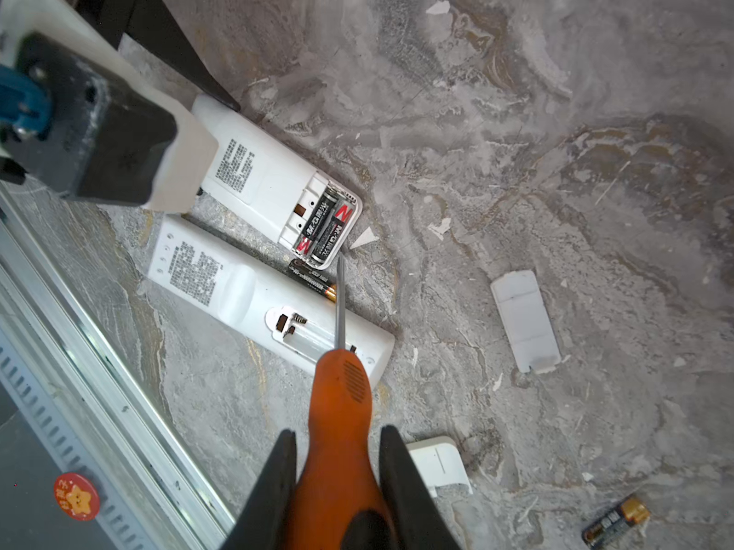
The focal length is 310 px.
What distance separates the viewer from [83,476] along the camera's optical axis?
0.261m

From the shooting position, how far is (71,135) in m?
0.068

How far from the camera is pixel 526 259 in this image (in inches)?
7.93

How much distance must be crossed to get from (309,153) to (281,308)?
99 millimetres

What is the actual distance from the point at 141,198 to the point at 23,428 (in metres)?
0.353

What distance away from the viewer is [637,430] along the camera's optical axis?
212mm

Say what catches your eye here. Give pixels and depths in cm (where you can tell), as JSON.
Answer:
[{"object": "orange-handled screwdriver", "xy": [342, 396]}, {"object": "aluminium rail", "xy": [69, 363], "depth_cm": 24.9}]

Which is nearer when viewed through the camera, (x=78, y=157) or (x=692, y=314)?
(x=78, y=157)

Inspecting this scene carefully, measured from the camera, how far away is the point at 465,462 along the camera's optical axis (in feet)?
0.745

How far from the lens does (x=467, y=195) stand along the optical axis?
0.650 feet

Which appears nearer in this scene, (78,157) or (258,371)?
(78,157)

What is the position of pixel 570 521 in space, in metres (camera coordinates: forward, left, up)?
(0.226, -0.135, -0.155)

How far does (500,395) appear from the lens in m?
0.217

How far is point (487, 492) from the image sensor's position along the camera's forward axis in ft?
0.751

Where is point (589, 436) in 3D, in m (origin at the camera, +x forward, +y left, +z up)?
(0.216, -0.140, -0.096)

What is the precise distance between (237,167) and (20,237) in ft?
0.737

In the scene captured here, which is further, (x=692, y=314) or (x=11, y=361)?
(x=11, y=361)

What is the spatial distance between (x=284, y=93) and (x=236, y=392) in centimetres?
21.0
